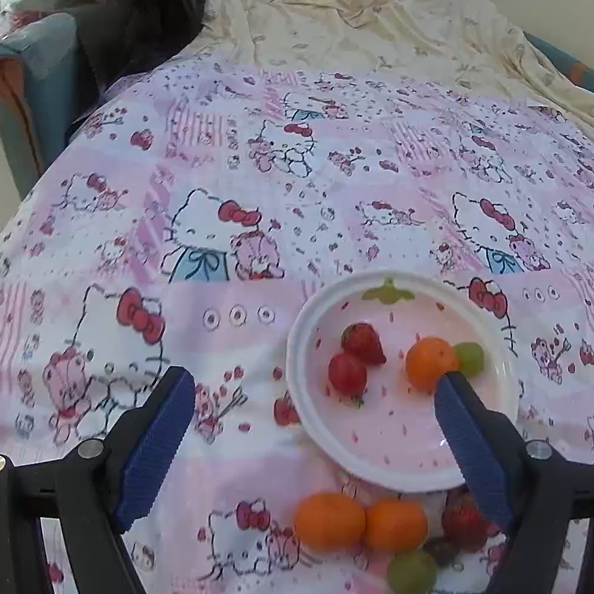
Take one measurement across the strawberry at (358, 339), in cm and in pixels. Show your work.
Physical size ~ 3.6 cm
Endpoints: (353, 323), (368, 365)
Apparent size = sqrt((368 - 353)**2 + (365 - 323)**2) = 45 px
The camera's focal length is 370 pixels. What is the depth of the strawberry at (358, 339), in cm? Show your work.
Depth = focal length * physical size / apparent size = 370 * 3.6 / 45 = 29.6 cm
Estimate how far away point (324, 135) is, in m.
0.511
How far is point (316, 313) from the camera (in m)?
0.304
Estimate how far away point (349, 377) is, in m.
0.267
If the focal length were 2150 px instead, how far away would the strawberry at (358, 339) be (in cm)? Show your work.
Depth = focal length * physical size / apparent size = 2150 * 3.6 / 45 = 172.0 cm
